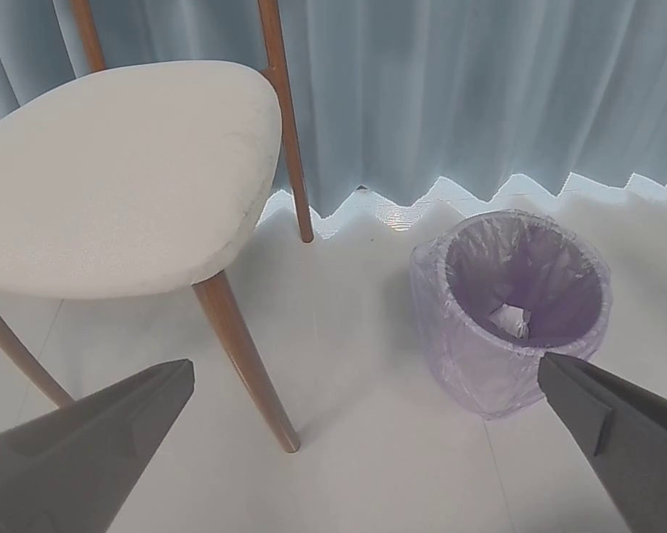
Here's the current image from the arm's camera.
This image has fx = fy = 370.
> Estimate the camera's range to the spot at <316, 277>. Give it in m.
Around 0.834 meters.
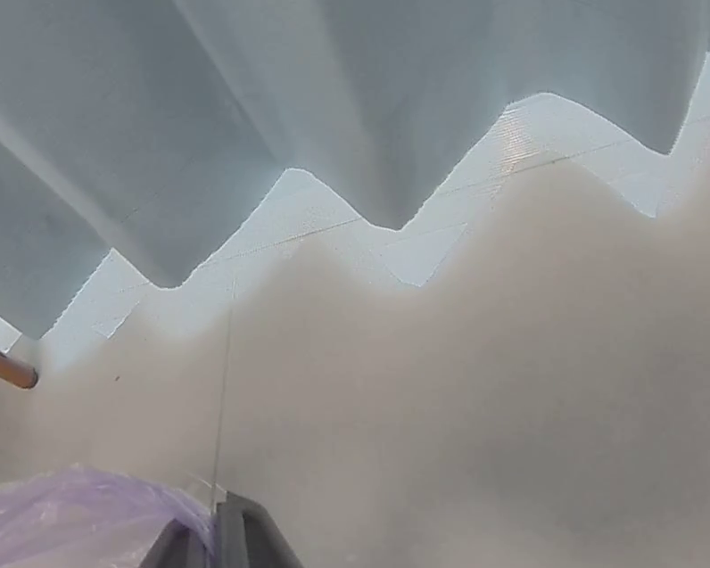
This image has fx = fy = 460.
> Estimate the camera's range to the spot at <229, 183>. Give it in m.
Around 0.372 meters.
